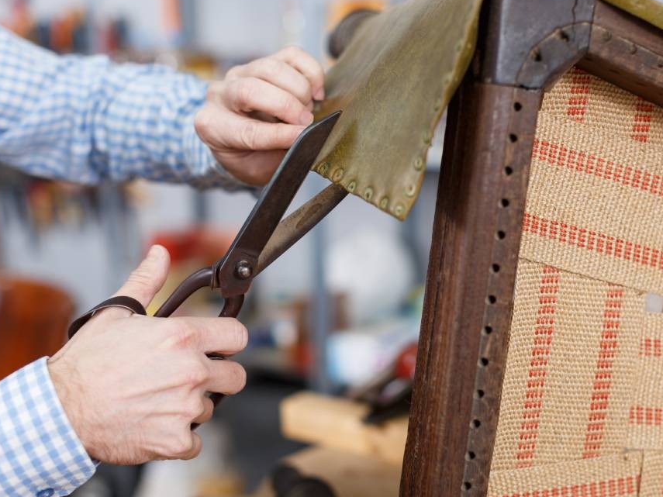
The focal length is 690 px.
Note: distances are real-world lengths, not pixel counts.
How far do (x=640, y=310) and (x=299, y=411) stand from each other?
82cm

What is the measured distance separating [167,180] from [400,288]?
1.65 metres

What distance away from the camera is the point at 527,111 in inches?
19.3

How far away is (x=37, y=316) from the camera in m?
1.60

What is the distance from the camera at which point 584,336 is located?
548 mm

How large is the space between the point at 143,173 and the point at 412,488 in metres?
0.73

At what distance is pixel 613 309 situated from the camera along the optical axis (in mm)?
560

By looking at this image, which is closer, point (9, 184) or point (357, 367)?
point (357, 367)

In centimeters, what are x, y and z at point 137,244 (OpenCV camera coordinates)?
(-86, -2, 309)

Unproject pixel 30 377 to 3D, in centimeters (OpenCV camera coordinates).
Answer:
(-27, 12, 63)

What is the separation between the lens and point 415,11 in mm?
637

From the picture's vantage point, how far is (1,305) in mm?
1619

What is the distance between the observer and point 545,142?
52 cm

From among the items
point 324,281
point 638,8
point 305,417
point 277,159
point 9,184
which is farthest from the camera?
point 9,184

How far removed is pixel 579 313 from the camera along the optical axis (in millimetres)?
545

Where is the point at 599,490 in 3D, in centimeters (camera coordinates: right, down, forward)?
(22, 20, 57)

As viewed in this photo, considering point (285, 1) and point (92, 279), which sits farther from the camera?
point (92, 279)

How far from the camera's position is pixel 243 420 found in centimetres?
296

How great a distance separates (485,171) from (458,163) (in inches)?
1.1

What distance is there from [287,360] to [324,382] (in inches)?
16.1

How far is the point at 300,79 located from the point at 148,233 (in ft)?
8.12

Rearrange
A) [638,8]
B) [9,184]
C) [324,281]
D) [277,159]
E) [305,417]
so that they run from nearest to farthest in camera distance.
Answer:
1. [638,8]
2. [277,159]
3. [305,417]
4. [324,281]
5. [9,184]

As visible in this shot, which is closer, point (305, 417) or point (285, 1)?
point (305, 417)
